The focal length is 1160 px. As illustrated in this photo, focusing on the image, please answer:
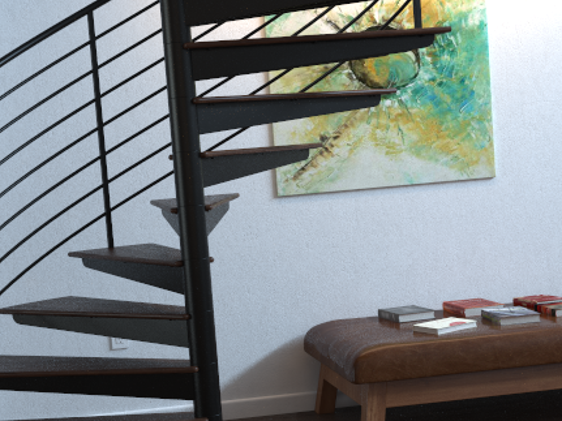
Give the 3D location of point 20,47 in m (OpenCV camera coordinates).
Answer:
(-1.06, -0.66, 4.68)

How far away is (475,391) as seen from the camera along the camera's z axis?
16.2ft

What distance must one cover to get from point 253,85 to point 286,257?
0.84 meters

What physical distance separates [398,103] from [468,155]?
1.44 ft

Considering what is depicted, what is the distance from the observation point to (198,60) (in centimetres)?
401

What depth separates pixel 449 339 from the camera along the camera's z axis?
16.1 feet

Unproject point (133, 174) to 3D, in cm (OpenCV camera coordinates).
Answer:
(-70, -17, 546)

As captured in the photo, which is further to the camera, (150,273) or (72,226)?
(72,226)

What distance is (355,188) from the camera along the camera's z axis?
5.68 metres

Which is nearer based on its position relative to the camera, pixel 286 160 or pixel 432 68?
pixel 286 160

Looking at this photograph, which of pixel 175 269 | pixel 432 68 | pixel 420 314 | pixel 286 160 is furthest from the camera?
pixel 432 68

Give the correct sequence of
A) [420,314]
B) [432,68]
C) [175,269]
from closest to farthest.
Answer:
[175,269] → [420,314] → [432,68]

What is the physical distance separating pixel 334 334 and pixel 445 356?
0.62 metres

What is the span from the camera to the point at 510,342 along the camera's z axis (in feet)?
16.1

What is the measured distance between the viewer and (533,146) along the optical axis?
19.3 ft

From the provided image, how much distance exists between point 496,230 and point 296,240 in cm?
101

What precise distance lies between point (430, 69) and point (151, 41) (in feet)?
4.47

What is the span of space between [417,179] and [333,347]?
107 cm

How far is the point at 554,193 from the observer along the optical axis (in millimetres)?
5906

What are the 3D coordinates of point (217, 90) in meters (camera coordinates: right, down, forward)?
(-0.31, -0.57, 5.53)

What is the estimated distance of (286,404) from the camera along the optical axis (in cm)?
565

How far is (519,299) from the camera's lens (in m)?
5.64

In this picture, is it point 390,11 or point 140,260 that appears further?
point 390,11
